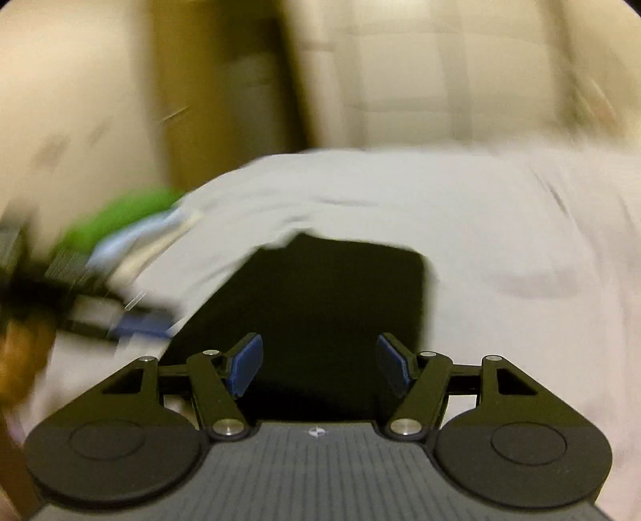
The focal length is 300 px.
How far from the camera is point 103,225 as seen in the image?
0.46m

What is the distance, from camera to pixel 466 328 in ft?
0.81

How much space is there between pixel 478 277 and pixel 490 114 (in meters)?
1.76

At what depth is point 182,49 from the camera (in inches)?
56.31

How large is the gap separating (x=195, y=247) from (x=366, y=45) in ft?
6.08

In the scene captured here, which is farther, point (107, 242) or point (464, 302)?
point (107, 242)

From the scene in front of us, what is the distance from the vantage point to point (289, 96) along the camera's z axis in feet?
8.74

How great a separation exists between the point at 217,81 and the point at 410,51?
54.26 inches

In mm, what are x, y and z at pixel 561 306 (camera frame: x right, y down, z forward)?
(254, 34, 239)

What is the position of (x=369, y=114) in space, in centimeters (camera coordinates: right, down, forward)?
(32.8, -106.2, 177.3)

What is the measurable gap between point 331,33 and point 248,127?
1.55 meters

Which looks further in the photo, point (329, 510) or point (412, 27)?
point (412, 27)

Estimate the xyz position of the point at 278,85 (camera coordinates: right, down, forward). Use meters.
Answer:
(-0.414, -1.905, 2.593)

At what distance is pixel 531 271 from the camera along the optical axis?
31.0 cm

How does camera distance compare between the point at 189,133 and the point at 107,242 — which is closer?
the point at 107,242

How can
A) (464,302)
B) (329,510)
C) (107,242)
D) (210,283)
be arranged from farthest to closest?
(107,242) → (210,283) → (464,302) → (329,510)

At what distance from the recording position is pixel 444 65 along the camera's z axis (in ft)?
4.67

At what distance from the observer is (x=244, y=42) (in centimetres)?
236.6

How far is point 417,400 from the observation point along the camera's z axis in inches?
2.67

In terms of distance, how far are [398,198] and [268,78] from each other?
2781mm

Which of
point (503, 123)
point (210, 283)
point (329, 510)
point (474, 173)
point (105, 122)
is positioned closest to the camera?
point (329, 510)

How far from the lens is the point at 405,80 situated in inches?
61.93

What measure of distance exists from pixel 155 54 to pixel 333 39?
1156mm
